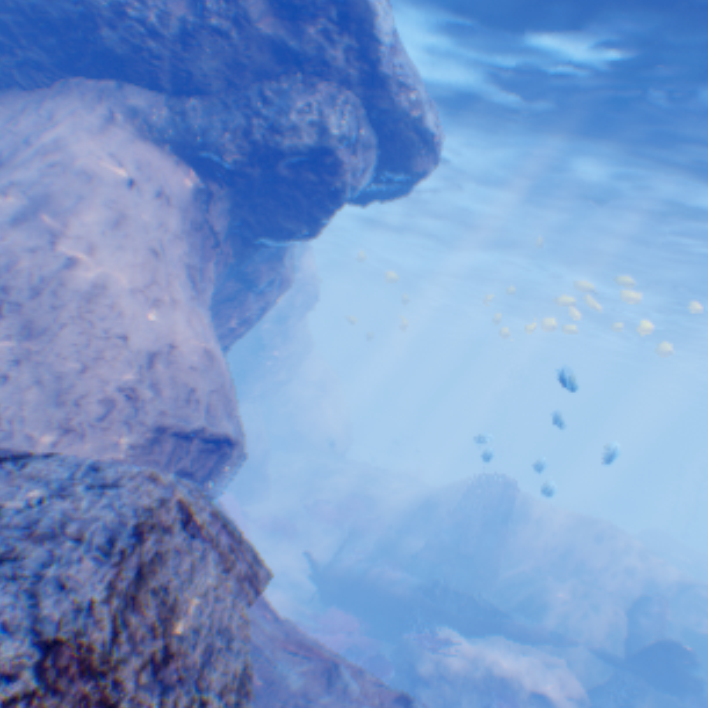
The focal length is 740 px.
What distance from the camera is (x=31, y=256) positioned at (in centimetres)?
863

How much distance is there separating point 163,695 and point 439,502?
84.8 feet

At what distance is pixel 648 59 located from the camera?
12263 millimetres

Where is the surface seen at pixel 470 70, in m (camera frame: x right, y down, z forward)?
(2.51, -5.88, 15.33)

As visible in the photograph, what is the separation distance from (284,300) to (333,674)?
20.0m

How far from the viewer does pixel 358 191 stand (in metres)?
11.2

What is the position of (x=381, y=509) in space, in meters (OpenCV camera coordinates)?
(1.35, 6.22, 29.91)

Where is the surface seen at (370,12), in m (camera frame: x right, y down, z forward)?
(0.29, -4.34, 9.65)

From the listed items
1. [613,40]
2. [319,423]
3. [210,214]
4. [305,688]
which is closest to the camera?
[305,688]

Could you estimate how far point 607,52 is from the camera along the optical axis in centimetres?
1257

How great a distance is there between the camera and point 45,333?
8.35m

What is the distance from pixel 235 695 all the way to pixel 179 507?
36.4 inches

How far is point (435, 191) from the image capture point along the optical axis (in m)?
25.7

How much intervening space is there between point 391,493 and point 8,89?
23.4 metres

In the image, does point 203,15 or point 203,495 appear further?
point 203,15

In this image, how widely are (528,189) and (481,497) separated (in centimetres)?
1031

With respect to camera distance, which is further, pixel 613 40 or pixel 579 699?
pixel 579 699

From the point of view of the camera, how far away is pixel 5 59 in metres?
10.2

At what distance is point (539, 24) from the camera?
12.5 metres

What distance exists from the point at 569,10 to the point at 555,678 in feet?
46.4

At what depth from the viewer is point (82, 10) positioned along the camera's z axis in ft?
31.6

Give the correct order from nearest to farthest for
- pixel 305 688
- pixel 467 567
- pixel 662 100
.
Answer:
1. pixel 305 688
2. pixel 662 100
3. pixel 467 567

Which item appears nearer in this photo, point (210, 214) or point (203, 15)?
point (203, 15)
